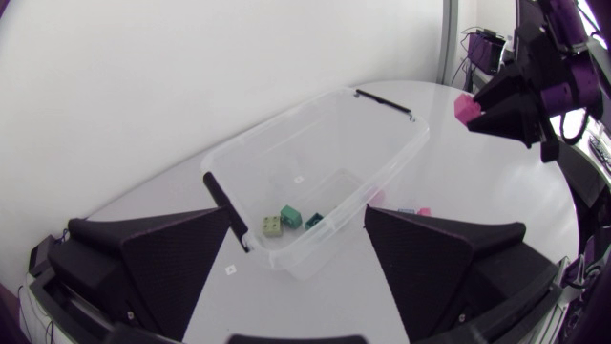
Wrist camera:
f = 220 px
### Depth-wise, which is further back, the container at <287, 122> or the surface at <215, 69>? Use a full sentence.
Comparing the surface at <215, 69> and the container at <287, 122>, the more distant object is the surface at <215, 69>.

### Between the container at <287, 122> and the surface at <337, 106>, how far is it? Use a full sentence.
Measured point to point, the surface at <337, 106> and the container at <287, 122> are 0.109m apart.

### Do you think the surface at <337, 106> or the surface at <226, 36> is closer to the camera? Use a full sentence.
Of the surface at <337, 106> and the surface at <226, 36>, the camera is closer to the surface at <337, 106>.

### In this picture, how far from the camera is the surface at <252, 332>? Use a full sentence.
The surface at <252, 332> sits 0.241m from the camera.

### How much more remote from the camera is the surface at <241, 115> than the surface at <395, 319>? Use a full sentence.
Seen from the camera, the surface at <241, 115> lies further off than the surface at <395, 319> by about 0.395m.

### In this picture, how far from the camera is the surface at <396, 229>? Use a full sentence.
The estimated depth of the surface at <396, 229> from the camera is 0.074m.

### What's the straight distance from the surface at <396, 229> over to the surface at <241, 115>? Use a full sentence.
The 3D distance between the surface at <396, 229> and the surface at <241, 115> comes to 0.600m.

